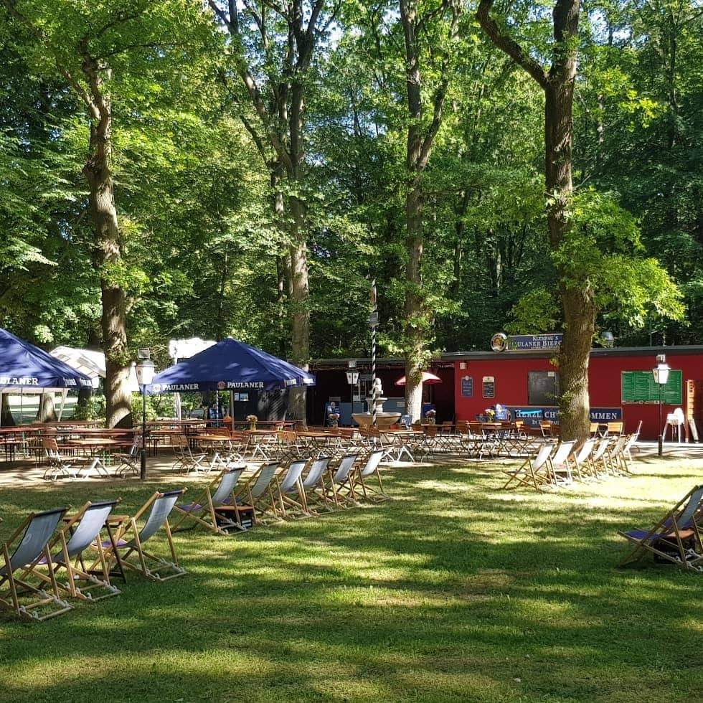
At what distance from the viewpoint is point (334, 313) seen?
3228 cm

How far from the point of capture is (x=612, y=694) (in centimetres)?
437

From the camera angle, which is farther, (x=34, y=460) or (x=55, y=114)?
(x=55, y=114)

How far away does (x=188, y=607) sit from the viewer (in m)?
6.09

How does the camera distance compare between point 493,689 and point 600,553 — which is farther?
point 600,553

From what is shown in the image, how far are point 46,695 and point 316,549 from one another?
4150mm

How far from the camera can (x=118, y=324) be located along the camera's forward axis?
1736 cm

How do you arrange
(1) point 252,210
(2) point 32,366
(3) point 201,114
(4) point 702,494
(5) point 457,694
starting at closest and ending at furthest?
(5) point 457,694 < (4) point 702,494 < (2) point 32,366 < (1) point 252,210 < (3) point 201,114

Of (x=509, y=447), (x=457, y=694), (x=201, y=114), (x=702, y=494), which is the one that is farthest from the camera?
(x=201, y=114)

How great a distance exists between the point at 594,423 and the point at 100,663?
17114mm

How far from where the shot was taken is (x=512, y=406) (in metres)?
25.1

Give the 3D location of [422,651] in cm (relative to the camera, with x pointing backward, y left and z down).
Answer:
(-507, -45, 191)

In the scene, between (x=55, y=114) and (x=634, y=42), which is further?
(x=634, y=42)

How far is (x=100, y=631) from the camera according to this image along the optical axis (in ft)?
17.9

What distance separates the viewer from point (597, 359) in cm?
2341

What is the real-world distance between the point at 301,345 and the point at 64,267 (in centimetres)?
766

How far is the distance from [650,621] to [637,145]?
26.9 meters

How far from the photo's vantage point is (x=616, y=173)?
96.7ft

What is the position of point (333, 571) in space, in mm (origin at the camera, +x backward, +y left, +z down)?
(-7305, 161, 2014)

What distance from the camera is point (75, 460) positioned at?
14.8m

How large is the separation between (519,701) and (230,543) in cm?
482

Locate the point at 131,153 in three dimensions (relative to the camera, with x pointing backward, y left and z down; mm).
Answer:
(-24234, 6681, -6005)

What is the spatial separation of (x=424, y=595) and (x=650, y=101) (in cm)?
1182
